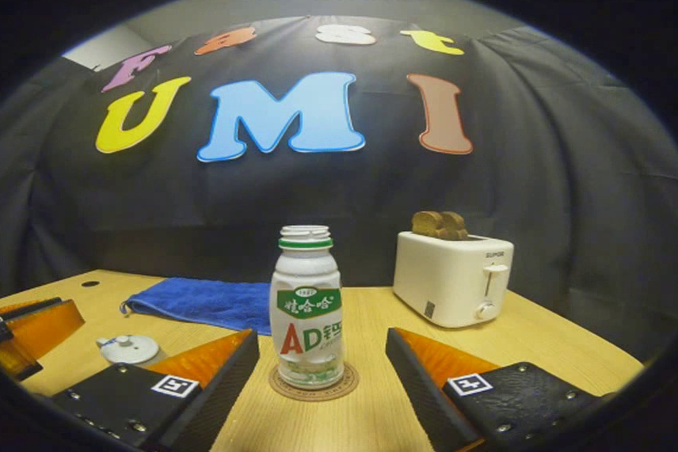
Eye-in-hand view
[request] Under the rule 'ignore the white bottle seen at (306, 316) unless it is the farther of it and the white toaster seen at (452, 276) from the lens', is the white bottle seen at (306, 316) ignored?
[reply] yes
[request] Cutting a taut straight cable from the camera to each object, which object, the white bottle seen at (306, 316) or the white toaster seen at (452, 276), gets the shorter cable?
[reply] the white bottle
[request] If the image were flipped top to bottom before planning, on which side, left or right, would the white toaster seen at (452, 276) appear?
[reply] right
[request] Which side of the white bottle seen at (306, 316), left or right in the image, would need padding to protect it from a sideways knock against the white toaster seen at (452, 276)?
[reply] right
